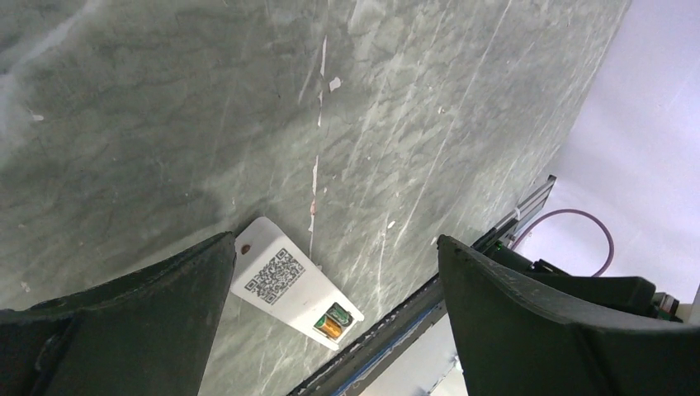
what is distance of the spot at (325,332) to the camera roughly 9.8 inches
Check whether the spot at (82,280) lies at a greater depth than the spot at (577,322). yes
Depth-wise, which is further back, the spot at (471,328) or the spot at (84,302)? the spot at (471,328)
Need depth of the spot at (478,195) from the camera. roughly 16.2 inches
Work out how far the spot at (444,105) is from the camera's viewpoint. roughly 10.2 inches
